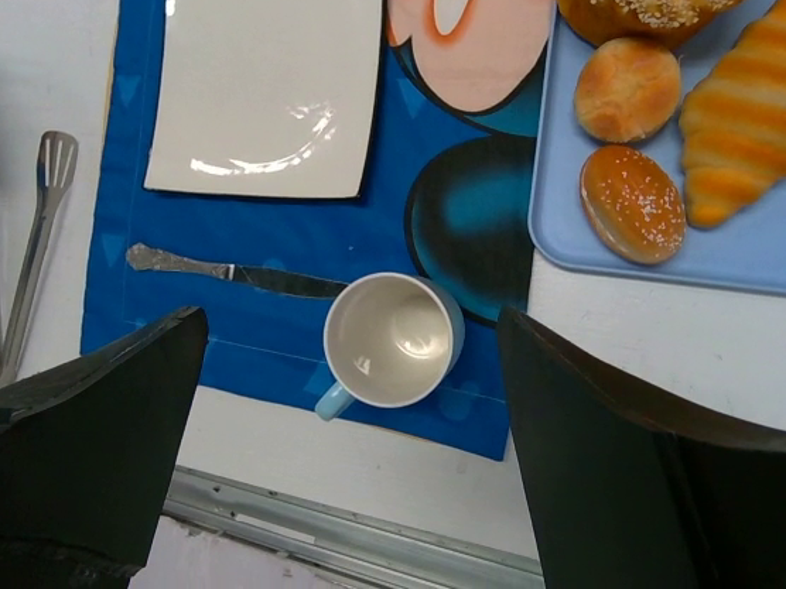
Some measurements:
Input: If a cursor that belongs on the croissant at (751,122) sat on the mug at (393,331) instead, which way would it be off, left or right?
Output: left
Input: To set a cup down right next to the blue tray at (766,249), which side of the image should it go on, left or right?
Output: right
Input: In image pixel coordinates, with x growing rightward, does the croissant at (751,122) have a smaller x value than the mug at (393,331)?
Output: no
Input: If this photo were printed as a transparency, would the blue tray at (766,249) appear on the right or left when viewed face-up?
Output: right
